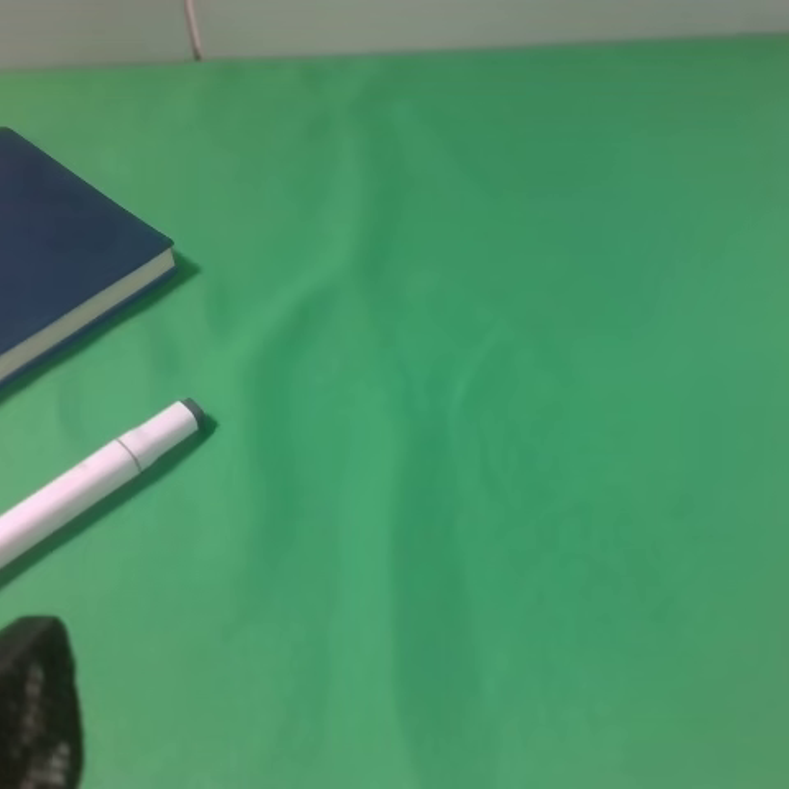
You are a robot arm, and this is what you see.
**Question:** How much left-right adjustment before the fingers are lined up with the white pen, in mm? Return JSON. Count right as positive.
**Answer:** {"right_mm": -168}

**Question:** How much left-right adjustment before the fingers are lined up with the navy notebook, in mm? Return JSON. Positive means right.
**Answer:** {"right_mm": -206}

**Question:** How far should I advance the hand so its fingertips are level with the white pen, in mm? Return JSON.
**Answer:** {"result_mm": 249}

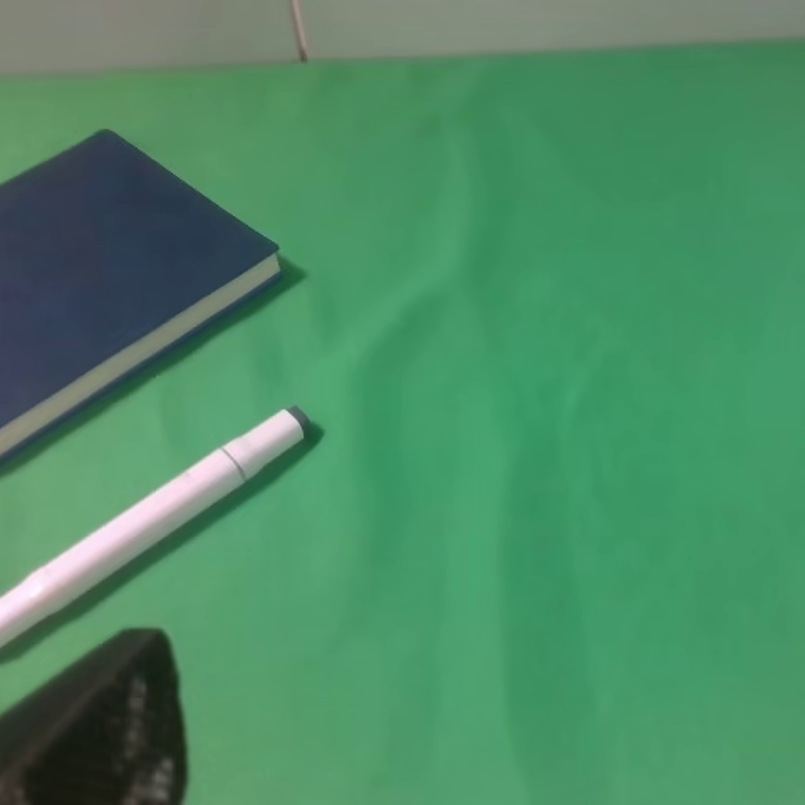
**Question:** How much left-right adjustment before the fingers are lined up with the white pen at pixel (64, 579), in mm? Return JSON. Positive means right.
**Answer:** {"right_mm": -181}

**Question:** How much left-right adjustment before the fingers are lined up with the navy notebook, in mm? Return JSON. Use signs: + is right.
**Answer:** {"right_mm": -206}

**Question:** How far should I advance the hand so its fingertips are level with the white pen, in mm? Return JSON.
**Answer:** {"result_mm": 238}

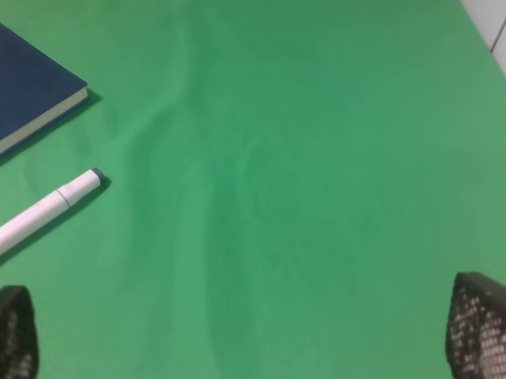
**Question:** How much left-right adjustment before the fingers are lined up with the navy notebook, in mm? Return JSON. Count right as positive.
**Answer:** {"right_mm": -206}

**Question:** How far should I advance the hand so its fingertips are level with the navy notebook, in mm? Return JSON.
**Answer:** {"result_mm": 395}

